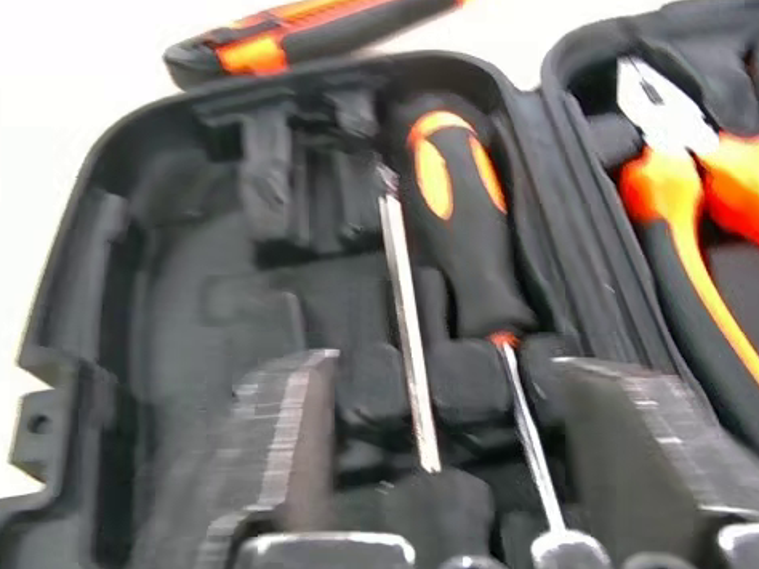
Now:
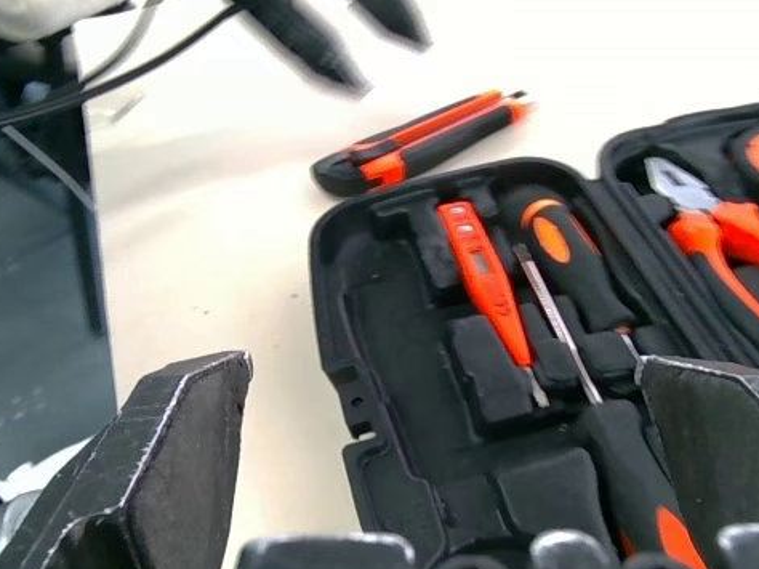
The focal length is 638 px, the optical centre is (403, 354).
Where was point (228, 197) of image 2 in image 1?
[62, 89]
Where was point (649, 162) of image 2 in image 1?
[623, 67]
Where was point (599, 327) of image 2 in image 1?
[468, 331]
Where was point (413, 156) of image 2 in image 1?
[300, 43]
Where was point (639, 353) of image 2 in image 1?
[522, 381]
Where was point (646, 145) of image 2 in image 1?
[626, 40]
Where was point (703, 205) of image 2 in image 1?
[688, 141]
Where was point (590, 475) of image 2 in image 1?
out of view
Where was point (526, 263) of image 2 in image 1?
[390, 213]
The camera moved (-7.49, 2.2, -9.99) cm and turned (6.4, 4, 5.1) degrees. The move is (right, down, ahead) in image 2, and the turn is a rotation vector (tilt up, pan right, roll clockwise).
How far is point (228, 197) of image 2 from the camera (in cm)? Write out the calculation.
In image 1: (62, 89)
Lens distortion: small
Corrected for the turn = (62, 89) rotated by (-6.4, -4, -5.1) degrees = (-3, 193)
Shift in x = -3 - 228 = -231 px
Pixels from centre = -3 - 403 = -406 px
Depth = (focal length * move right - pixels from centre * move ahead) / shift = (638 * (-7.49) - (-406) * (-9.99)) / (-231) = (-4778.62 - 4055.94) / (-231) = -8834.56 / (-231) = 38.2 cm
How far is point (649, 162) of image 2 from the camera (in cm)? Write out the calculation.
In image 1: (623, 67)
Lens distortion: small
Corrected for the turn = (623, 67) rotated by (-6.4, -4, -5.1) degrees = (545, 138)
Shift in x = 545 - 649 = -104 px
Pixels from centre = 545 - 403 = 142 px
Depth = (focal length * move right - pixels from centre * move ahead) / shift = (638 * (-7.49) - 142 * (-9.99)) / (-104) = (-4778.62 - (-1418.58)) / (-104) = -3360.04 / (-104) = 32.3 cm
